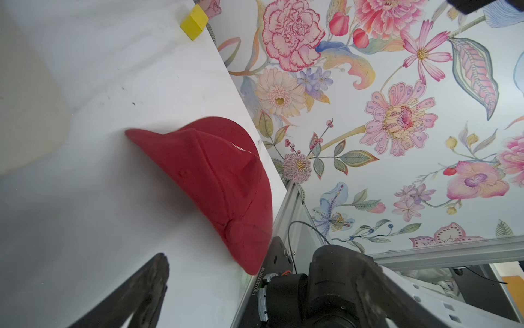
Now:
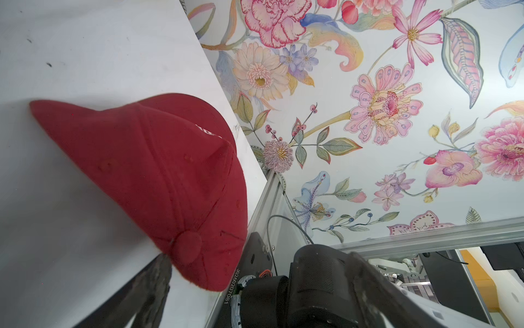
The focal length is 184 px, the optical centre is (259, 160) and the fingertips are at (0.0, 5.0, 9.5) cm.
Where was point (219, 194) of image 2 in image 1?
[253, 196]
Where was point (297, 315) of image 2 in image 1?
[315, 302]
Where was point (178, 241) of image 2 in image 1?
[228, 225]
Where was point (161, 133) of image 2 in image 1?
[213, 151]
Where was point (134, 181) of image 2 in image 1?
[200, 184]
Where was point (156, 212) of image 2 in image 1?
[214, 205]
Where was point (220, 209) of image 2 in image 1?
[254, 207]
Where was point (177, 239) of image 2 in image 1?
[228, 224]
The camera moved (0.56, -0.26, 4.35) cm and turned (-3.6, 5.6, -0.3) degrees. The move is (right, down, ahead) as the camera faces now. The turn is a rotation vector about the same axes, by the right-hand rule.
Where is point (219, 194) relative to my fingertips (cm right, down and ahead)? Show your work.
Same point in image 1: (253, 196)
Lens distortion: small
Corrected for the turn = (253, 196) rotated by (3.6, -5.6, 0.3) degrees = (235, 184)
Shift in x = 235 - 219 = 16 px
Pixels from centre = 235 - 259 = -24 px
Depth = (focal length * move right - pixels from centre * move ahead) / shift = (184 * 0.56 - (-24) * 4.35) / 16 = (103.04 - (-104.4)) / 16 = 207.44 / 16 = 13.0 cm
Right of the camera = (x - centre x) * depth / focal length = (219 - 259) * 13.0 / 184 = -2.8 cm
Down from the camera = (y - centre y) * depth / focal length = (194 - 160) * 13.0 / 184 = 2.4 cm
From the fingertips = (right, down, depth) - fingertips = (-2.8, 2.4, 13.0) - (0.0, 5.0, 9.5) = (-2.8, -2.6, 3.5) cm
Between the fingers? no
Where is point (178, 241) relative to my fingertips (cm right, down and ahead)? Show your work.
Same point in image 1: (228, 225)
Lens distortion: small
Corrected for the turn = (228, 225) rotated by (3.6, -5.6, 0.3) degrees = (210, 213)
Shift in x = 210 - 178 = 32 px
Pixels from centre = 210 - 259 = -49 px
Depth = (focal length * move right - pixels from centre * move ahead) / shift = (184 * 0.56 - (-49) * 4.35) / 32 = (103.04 - (-213.15)) / 32 = 316.19 / 32 = 9.9 cm
Right of the camera ~ -4.4 cm
Down from the camera ~ 4.1 cm
From the fingertips = (right, down, depth) - fingertips = (-4.4, 4.1, 9.9) - (0.0, 5.0, 9.5) = (-4.4, -0.9, 0.4) cm
Between the fingers? maybe
